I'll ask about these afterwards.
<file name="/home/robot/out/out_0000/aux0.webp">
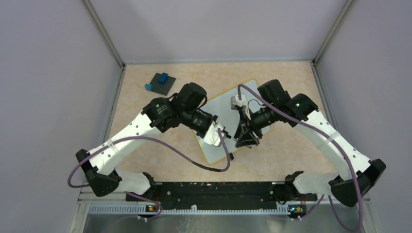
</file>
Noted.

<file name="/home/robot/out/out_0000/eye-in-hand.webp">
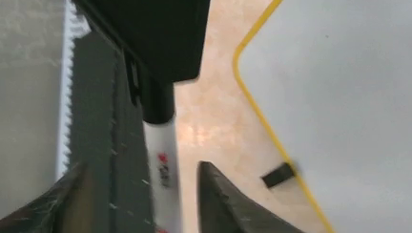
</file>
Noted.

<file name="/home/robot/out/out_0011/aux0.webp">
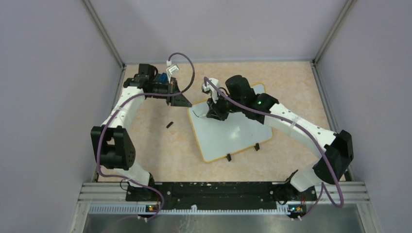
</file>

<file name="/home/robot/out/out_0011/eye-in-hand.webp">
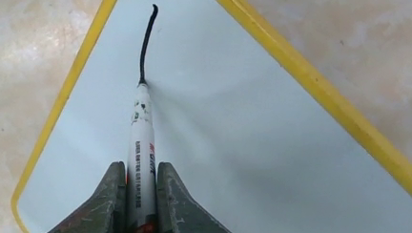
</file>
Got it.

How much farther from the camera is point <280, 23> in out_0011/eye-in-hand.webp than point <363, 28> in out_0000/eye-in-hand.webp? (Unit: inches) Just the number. 4.4
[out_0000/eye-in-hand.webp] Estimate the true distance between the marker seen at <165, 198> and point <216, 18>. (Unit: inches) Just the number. 12.3
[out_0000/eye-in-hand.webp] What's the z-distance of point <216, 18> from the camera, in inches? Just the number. 16.7
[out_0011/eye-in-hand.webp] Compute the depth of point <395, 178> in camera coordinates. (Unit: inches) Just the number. 5.7
